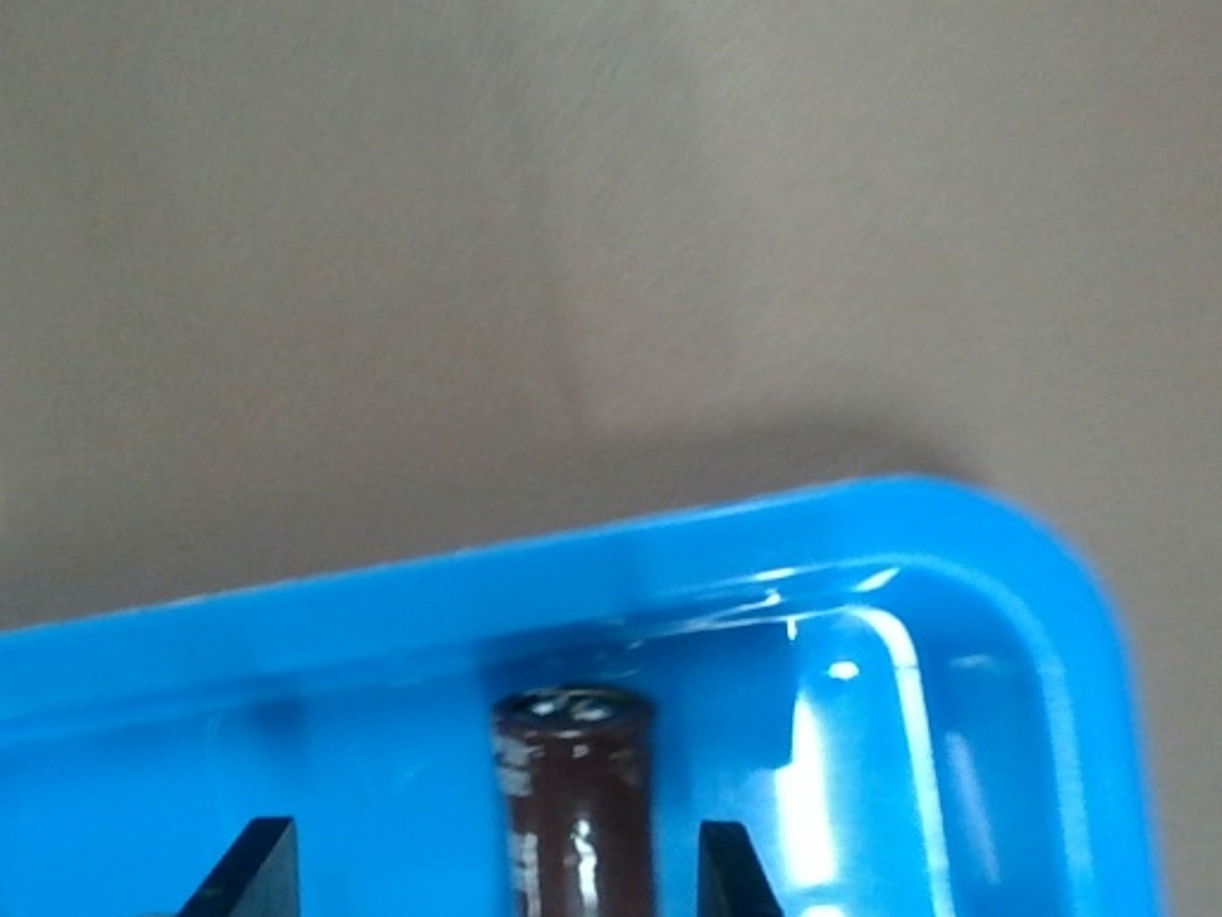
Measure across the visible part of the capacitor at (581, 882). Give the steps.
Real size ≈ 2.4 cm
Edges: (514, 884), (655, 880)
Size in pixels = √((655 - 514)² + (884 - 880)²) = 141 px
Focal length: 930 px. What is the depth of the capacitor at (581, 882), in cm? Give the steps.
Depth = focal length · real size / size in pixels = 930 · 2.4 / 141 = 15.8 cm
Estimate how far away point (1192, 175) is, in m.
0.161
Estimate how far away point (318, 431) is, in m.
0.177
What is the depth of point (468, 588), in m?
0.143
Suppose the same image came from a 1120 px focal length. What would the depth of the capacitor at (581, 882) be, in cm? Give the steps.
Depth = focal length · real size / size in pixels = 1120 · 2.4 / 141 = 19.1 cm
